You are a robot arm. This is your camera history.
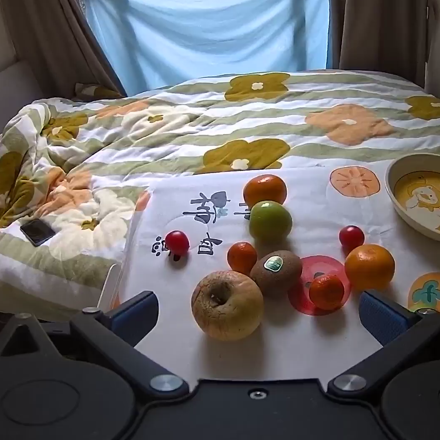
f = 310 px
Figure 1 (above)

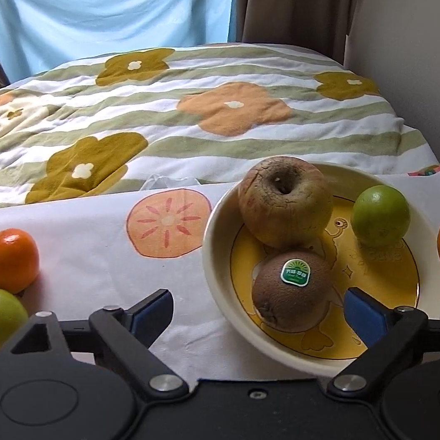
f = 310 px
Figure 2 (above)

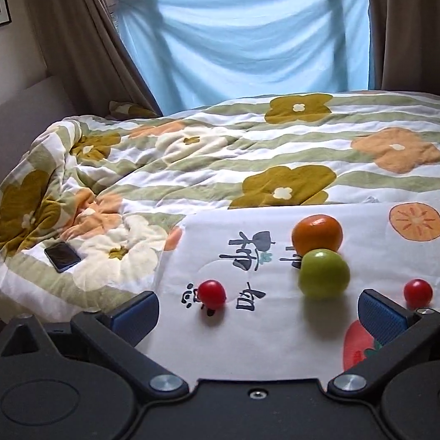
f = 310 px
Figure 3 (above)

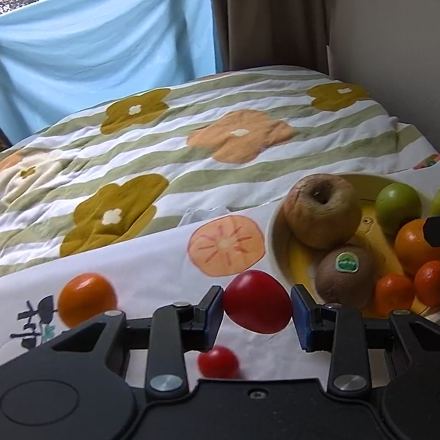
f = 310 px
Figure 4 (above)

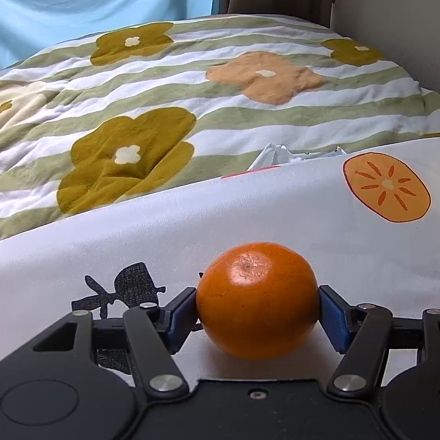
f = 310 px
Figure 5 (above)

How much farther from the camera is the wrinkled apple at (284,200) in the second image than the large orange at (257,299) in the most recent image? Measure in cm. 9.7
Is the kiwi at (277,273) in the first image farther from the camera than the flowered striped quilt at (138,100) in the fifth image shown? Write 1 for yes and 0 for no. 0
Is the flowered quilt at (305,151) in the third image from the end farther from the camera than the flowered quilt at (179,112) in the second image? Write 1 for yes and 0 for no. 1
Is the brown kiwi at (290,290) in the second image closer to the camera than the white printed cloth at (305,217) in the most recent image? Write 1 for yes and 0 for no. 1
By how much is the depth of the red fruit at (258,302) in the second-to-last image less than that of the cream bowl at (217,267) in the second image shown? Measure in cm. 8.3
